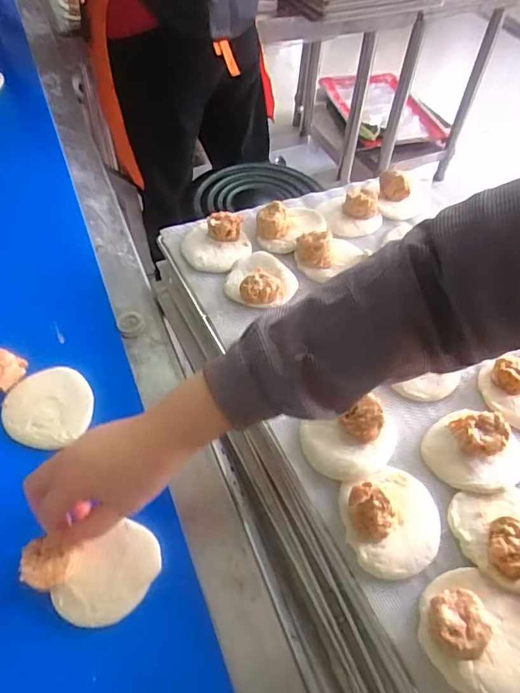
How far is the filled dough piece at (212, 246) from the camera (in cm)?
60.1
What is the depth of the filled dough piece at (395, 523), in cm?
39.8
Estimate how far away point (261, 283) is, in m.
0.553
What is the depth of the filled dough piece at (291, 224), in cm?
63.6
